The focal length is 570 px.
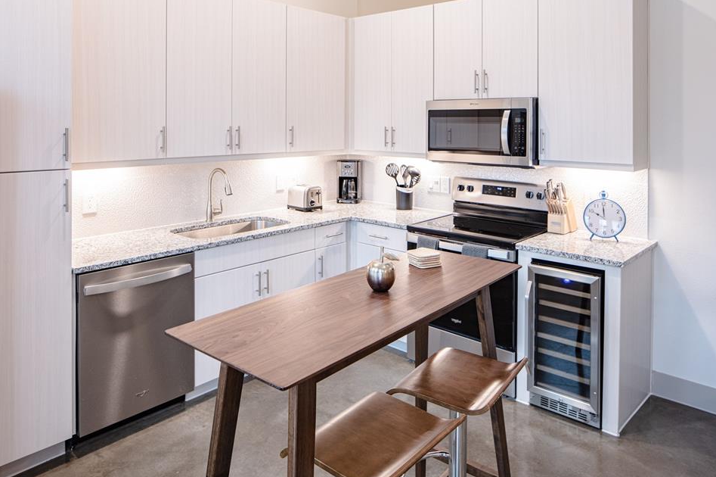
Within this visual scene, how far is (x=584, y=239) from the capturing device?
10.9 ft

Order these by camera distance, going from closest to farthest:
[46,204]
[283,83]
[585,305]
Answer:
[46,204] < [585,305] < [283,83]

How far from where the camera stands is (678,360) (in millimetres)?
3302

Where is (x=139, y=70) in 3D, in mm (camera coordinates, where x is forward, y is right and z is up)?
(3088, -1175, 905)

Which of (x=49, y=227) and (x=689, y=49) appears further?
(x=689, y=49)

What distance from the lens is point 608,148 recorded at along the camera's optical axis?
3.11 meters

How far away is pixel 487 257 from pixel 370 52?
1.87 meters

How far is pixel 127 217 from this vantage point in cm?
345

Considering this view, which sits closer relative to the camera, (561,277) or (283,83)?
(561,277)

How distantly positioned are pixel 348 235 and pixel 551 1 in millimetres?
1993

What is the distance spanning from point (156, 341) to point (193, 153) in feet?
3.69

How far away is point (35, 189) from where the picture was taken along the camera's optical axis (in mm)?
2456

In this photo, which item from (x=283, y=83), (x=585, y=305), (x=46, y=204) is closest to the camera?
(x=46, y=204)

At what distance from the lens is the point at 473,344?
3.51 m

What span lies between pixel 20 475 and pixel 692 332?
3.54m

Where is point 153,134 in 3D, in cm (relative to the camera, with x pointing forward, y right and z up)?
(319, -114, 58)

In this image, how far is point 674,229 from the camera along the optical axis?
323 cm

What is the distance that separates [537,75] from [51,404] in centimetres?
308

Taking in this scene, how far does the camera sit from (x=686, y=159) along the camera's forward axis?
314 cm

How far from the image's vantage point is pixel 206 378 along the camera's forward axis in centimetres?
331

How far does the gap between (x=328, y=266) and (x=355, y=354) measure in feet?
8.33

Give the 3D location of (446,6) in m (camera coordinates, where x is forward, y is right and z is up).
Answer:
(3.74, 0.58, 1.51)

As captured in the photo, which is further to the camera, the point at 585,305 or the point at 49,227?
the point at 585,305
